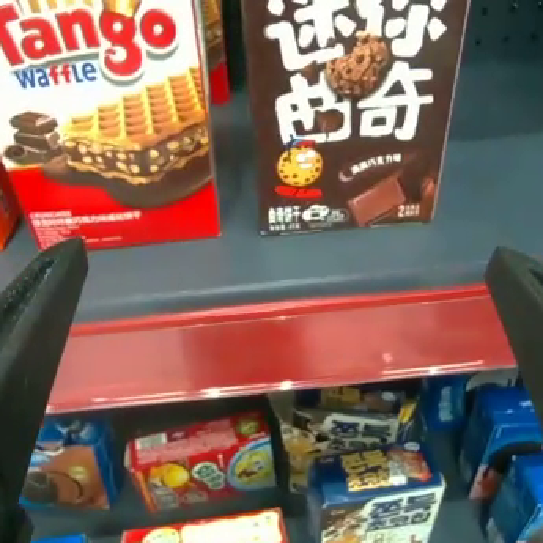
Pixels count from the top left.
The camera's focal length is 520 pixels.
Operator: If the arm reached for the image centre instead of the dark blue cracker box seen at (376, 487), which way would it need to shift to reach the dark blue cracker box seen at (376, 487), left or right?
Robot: right
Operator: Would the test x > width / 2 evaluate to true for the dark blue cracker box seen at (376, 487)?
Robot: yes
